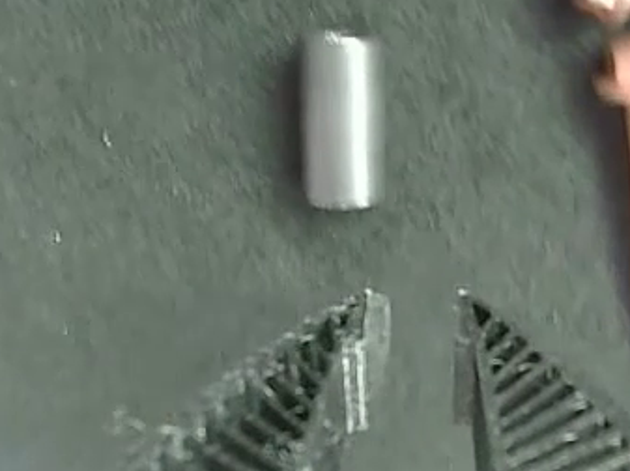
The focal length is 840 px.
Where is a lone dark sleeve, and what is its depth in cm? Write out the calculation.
Position in the image: (343, 118)
Opposite edges: (342, 30), (342, 210)
Size in the image = 210 - 30 = 180 px
Real size: about 3.7 cm
Depth = focal length * real size / size in the image = 840 * 3.7 / 180 = 17.3 cm
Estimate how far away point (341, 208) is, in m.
0.180
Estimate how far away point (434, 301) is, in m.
0.194
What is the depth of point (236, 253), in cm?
18.9
